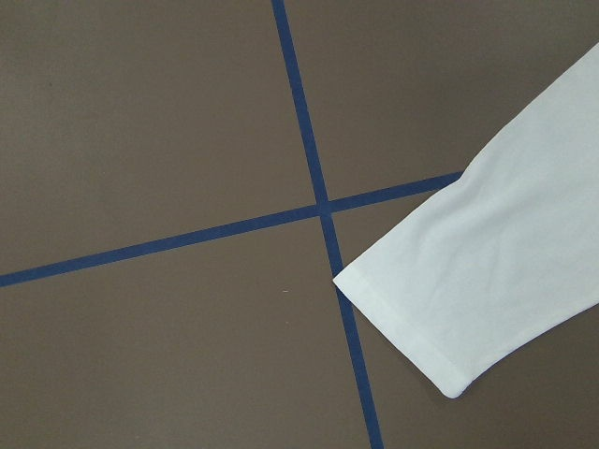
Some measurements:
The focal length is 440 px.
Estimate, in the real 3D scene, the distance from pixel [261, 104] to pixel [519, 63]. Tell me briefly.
Estimated: 21.2cm.
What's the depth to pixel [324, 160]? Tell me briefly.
Looks like 35.9cm.
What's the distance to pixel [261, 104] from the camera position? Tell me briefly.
Close to 36.4cm.
